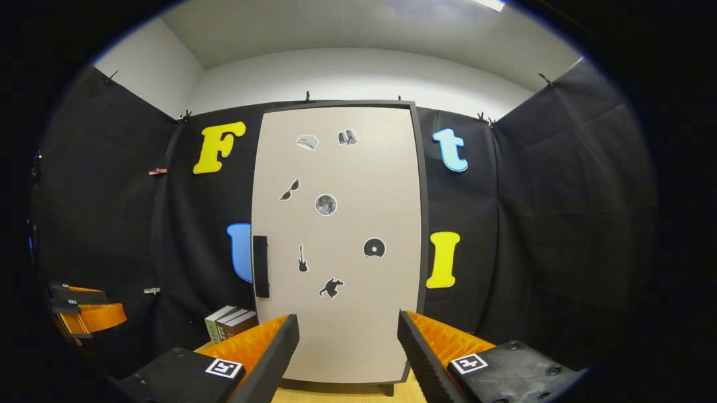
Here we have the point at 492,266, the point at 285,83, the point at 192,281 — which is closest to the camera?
the point at 192,281

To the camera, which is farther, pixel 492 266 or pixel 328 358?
pixel 492 266

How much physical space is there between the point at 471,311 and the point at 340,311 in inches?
35.95

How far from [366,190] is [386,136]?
5.81 inches

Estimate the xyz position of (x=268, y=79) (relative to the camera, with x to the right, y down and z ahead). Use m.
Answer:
(-0.537, -0.893, 1.047)

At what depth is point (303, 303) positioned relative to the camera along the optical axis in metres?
0.395

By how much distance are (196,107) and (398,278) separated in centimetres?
139.9

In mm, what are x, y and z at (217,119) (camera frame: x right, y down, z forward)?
(-762, -544, 909)

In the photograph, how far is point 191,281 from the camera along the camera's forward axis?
759mm

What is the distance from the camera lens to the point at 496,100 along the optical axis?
1150mm

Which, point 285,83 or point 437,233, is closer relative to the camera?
point 437,233

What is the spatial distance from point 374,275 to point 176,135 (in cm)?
124.4

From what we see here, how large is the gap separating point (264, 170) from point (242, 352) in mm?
444

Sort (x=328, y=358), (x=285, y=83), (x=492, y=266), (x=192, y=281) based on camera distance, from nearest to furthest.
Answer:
(x=328, y=358)
(x=192, y=281)
(x=492, y=266)
(x=285, y=83)

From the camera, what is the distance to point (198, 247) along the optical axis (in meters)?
0.786

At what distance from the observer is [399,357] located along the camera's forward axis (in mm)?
362

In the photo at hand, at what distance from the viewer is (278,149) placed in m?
0.459

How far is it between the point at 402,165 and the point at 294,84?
1089mm

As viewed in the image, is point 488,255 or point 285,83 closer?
point 488,255

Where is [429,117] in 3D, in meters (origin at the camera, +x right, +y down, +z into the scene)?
(0.385, -0.510, 1.014)

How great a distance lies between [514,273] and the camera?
77.2 centimetres

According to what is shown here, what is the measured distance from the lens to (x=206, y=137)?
0.877 meters

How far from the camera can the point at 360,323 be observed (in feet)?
1.257
